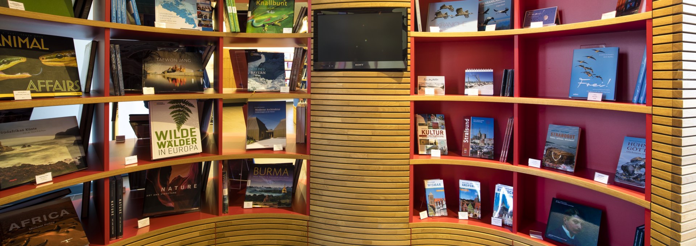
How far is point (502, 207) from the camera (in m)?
3.057
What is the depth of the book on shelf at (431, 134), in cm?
323.4
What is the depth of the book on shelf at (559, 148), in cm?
282.4
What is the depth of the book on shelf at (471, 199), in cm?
320.5
